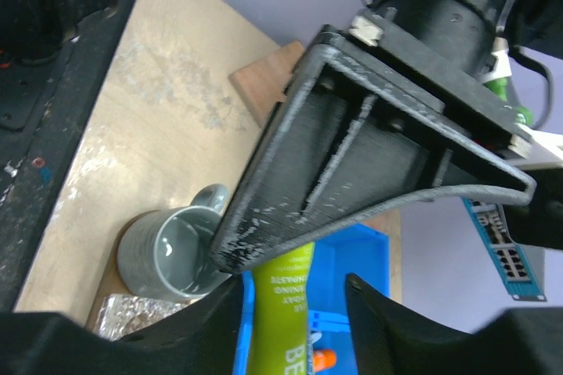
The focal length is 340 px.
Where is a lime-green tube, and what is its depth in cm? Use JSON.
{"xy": [278, 341], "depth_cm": 13.0}
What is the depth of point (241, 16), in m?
0.605
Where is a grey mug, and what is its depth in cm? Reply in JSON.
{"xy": [159, 273], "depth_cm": 30.0}
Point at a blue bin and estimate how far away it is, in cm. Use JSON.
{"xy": [350, 251], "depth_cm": 61.5}
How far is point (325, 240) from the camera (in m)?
0.603
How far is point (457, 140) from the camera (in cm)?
12.1
